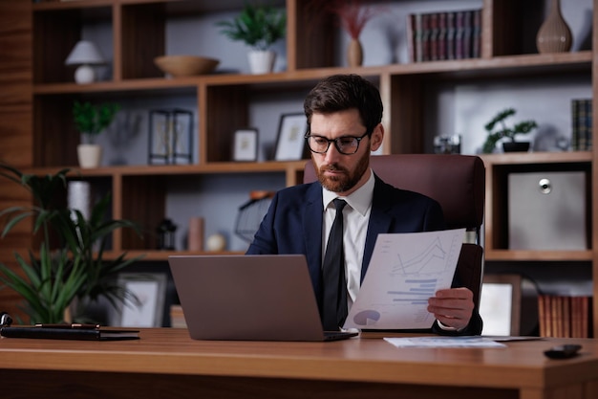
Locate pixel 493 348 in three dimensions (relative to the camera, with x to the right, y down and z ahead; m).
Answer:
(0.33, 0.25, 1.63)

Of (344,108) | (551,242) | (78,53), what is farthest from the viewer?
(78,53)

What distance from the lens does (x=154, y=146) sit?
4.21 m

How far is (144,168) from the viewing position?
13.3ft

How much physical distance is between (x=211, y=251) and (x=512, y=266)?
1227 mm

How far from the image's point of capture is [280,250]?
2.39 metres

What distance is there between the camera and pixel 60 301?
354 cm

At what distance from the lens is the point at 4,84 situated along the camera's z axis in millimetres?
4242

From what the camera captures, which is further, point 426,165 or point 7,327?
point 426,165

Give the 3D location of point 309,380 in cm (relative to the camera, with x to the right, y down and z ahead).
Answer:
(2, 32, 172)

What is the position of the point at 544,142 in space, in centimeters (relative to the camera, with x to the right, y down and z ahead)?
(96, -22, 378)

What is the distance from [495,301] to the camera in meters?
3.65

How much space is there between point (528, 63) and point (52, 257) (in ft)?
6.95

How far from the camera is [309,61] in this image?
3.96 metres

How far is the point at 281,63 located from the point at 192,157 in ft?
1.88

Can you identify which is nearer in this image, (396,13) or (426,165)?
(426,165)

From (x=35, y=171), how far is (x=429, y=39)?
177cm

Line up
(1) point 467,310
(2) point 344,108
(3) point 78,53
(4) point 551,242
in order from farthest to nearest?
(3) point 78,53 > (4) point 551,242 > (2) point 344,108 > (1) point 467,310

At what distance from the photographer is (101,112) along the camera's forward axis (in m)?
4.25

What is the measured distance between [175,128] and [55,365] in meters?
2.59

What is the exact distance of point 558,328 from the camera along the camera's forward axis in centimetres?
355

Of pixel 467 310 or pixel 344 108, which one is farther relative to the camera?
pixel 344 108

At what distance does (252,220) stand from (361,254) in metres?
1.79
